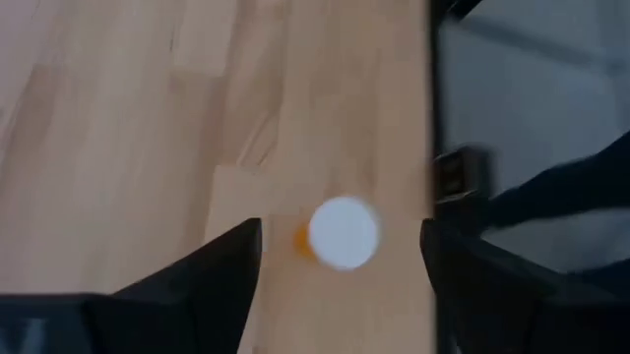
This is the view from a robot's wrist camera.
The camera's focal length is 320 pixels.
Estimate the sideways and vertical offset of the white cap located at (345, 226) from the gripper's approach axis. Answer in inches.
Right: 0.3 in, down: 1.6 in.
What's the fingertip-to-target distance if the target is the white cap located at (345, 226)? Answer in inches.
Approx. 3.7 in.
